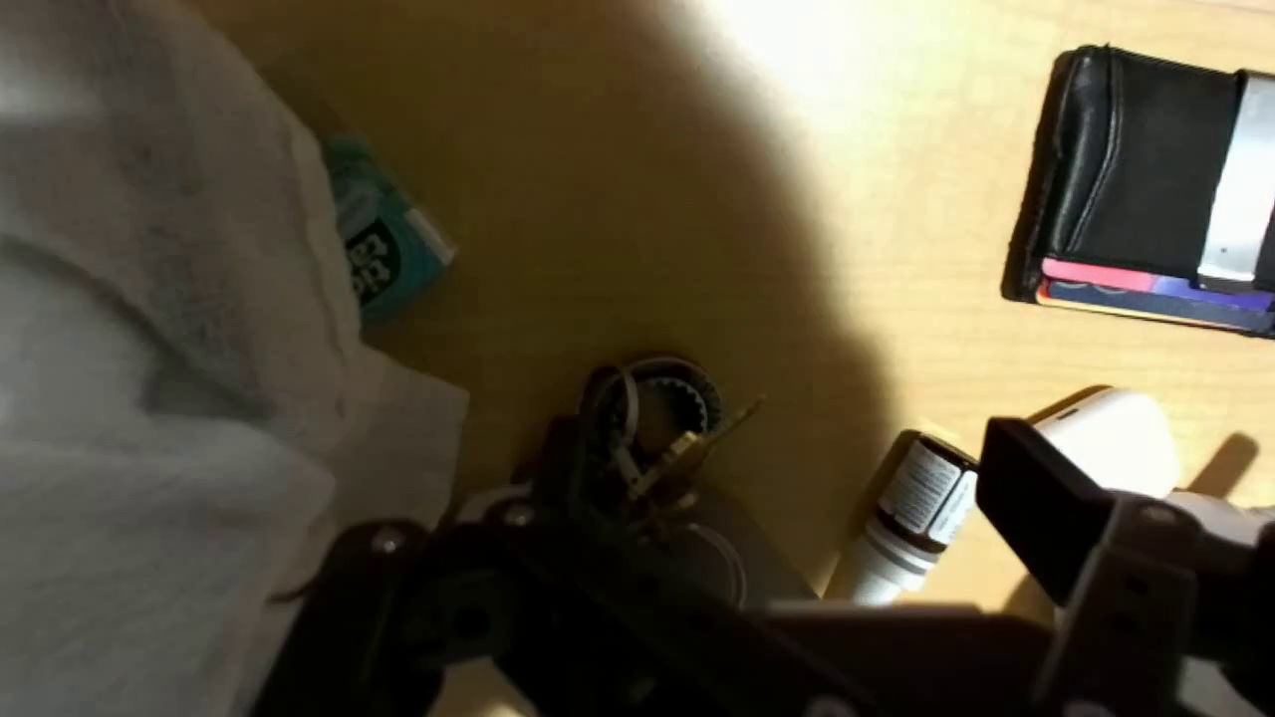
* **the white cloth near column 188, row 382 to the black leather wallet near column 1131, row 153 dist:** 11 inches
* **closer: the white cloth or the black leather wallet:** the white cloth
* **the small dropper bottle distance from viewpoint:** 10 inches
